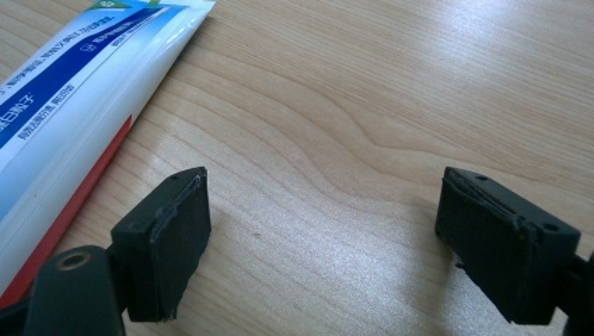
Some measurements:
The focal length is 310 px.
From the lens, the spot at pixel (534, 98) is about 5.2 in away.
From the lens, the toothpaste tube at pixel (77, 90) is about 4.0 in away.
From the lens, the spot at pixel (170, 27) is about 5.2 in away.
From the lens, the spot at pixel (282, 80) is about 5.4 in away.
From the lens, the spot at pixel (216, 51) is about 5.8 in away.
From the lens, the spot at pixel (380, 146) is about 4.7 in away.
